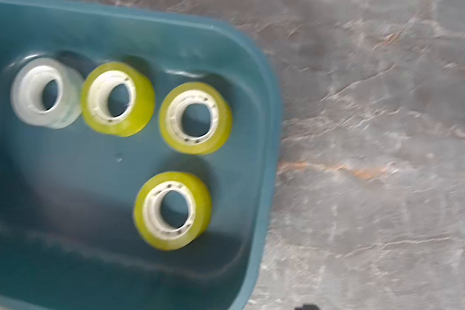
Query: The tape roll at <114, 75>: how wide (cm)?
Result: roughly 5.2 centimeters
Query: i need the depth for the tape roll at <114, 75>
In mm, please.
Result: roughly 251 millimeters
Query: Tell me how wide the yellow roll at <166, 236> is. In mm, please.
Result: roughly 53 millimeters
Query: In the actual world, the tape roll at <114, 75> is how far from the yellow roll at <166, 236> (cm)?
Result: roughly 11.4 centimeters
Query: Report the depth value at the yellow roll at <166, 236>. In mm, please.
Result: roughly 234 millimeters
